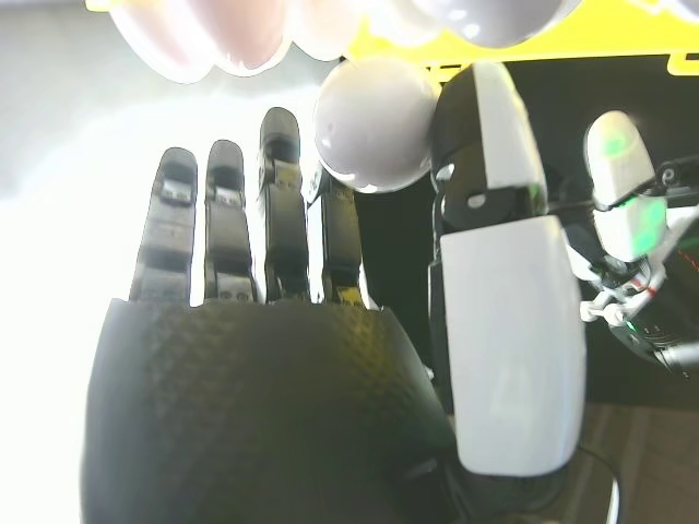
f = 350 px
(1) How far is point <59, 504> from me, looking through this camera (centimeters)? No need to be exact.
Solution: 33 cm
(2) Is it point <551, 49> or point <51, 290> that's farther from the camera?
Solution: point <51, 290>
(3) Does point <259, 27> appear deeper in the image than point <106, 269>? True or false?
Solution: false
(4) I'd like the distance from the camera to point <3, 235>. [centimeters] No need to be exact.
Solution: 26 cm
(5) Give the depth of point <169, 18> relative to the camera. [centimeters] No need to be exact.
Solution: 13 cm
